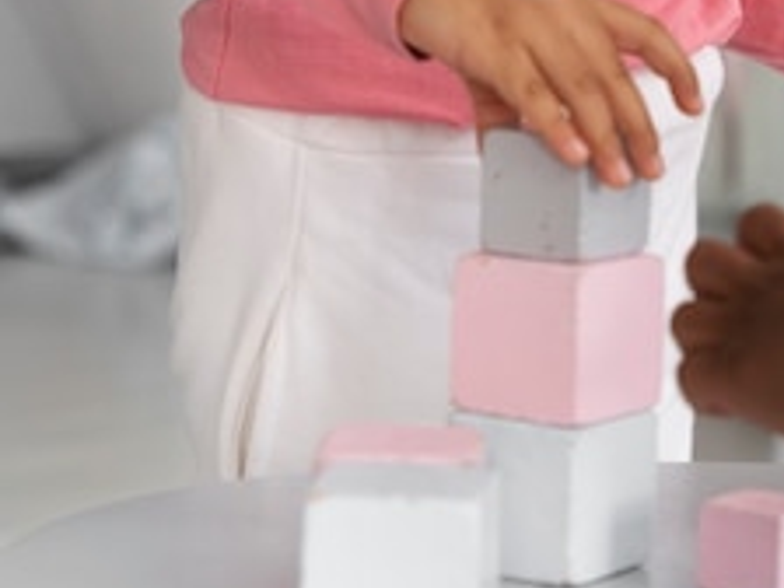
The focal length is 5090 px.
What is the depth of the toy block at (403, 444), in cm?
119.0
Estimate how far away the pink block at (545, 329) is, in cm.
123.6
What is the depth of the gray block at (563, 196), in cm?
123.2
